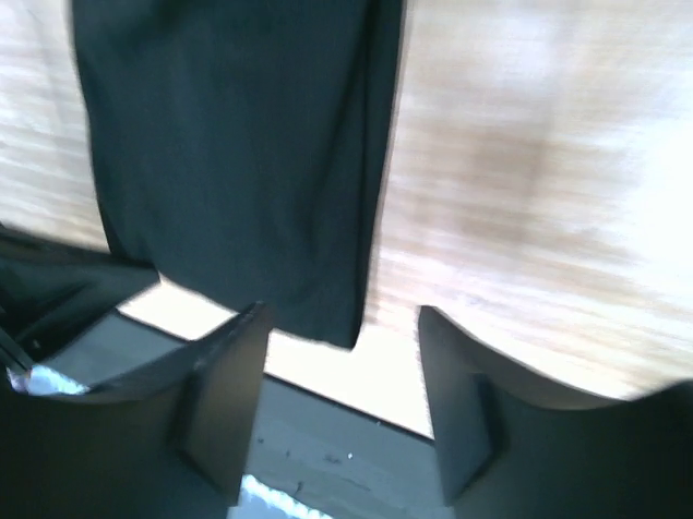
- Report the depth value at the point at (318, 420). [inches]
= 10.6
- From the camera, how far is the point at (226, 89), in inches?
= 7.8
- How far into the scene is the point at (214, 326), counting from the camera, in inches?
= 11.0
- In this picture, how far from the camera is the point at (27, 320), in inches?
= 8.8
